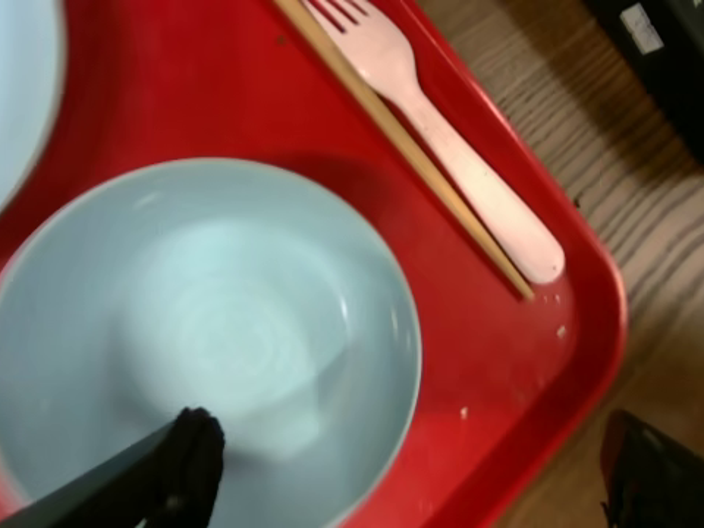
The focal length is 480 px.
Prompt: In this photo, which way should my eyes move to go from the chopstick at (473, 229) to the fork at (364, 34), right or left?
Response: Left

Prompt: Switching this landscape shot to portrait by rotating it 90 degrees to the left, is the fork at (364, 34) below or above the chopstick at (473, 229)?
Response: Below

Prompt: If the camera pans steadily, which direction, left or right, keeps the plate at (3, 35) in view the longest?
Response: Left

